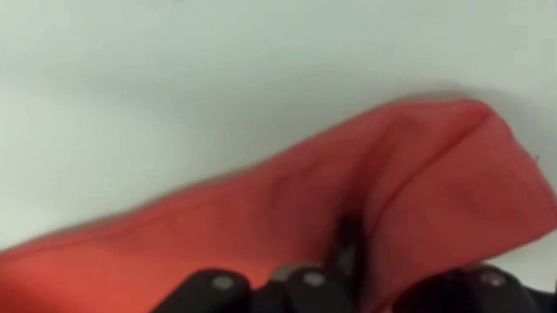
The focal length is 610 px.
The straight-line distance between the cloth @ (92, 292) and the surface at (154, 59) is 6.8 centimeters.
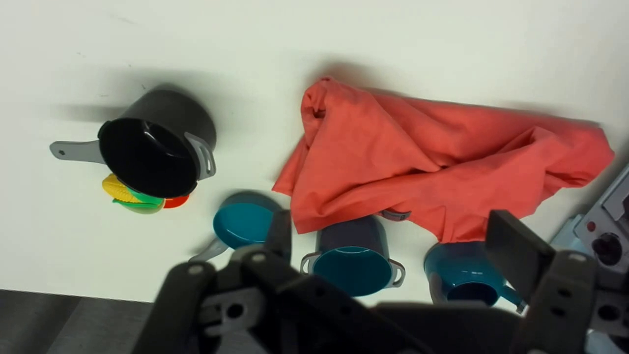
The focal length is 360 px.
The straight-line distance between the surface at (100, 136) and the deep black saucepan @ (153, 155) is 7.2 centimeters.
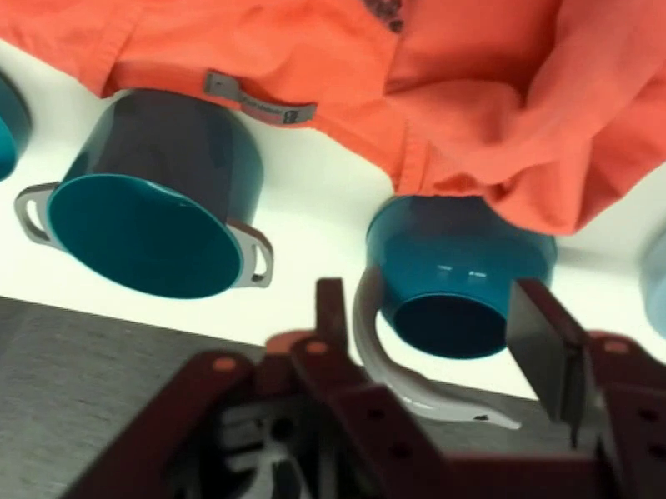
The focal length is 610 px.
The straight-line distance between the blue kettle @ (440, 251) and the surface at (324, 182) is 9.3 centimeters.
